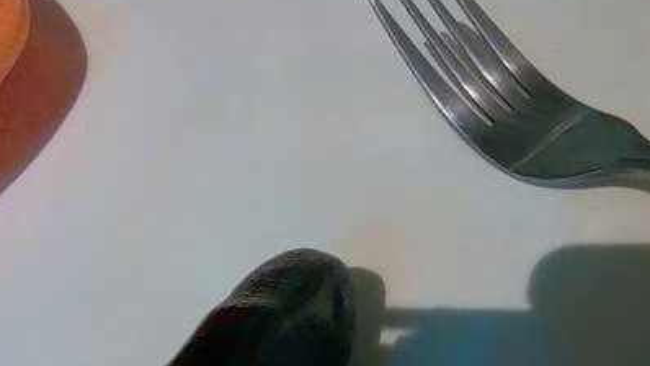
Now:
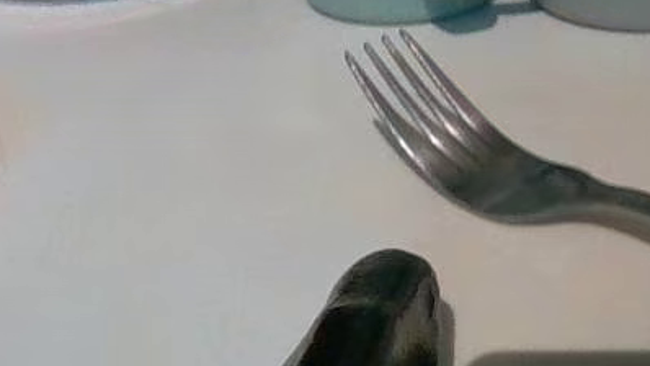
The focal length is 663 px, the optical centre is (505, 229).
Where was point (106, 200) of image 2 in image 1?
[183, 124]
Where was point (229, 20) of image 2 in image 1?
out of view
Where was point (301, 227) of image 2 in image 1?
[369, 163]
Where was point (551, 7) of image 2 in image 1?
out of view
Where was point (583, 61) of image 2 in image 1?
out of view
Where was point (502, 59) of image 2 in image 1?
out of view
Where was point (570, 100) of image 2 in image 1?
out of view
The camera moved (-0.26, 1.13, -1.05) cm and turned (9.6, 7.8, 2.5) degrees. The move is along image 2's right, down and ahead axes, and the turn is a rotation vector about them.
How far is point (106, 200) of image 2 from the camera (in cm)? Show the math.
Match in image 1: (183, 124)
Lens distortion: small
Without the rotation = (183, 124) rotated by (-9.6, -7.8, -2.5) degrees = (65, 249)
Disparity in y = 249 − 200 = 49 px
Pixels from centre = 249 − 229 = 20 px
Depth = (focal length × move down − pixels from centre × move ahead) / disparity = (663 × 1.13 − 20 × (-1.05)) / 49 = (749.19 − (-21)) / 49 = 770.19 / 49 = 15.7 cm
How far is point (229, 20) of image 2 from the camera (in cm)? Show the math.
Match in image 1: out of view, so can't triangulate
Estimated depth ≈ 24.6 cm
